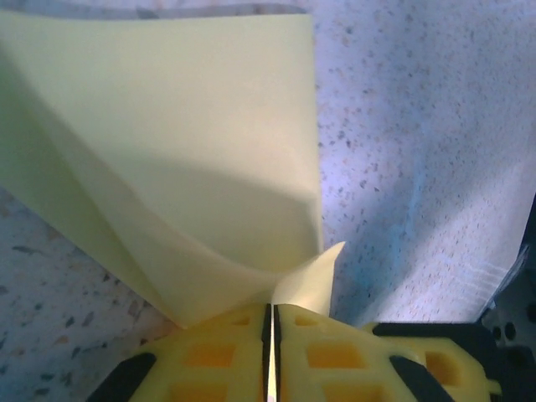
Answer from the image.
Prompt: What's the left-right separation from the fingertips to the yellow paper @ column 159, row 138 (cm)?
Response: Left: 2.3 cm

